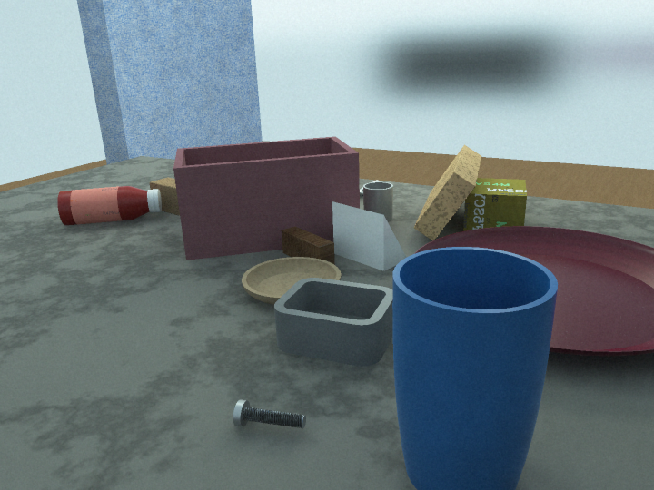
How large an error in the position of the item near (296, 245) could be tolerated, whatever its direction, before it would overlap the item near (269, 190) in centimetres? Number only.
0.4

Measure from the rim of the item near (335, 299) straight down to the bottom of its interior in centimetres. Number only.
2.6

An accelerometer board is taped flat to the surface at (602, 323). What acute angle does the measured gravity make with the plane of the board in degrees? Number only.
90

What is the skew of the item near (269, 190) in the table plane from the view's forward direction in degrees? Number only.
79

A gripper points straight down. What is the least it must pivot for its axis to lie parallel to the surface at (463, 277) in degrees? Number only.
0

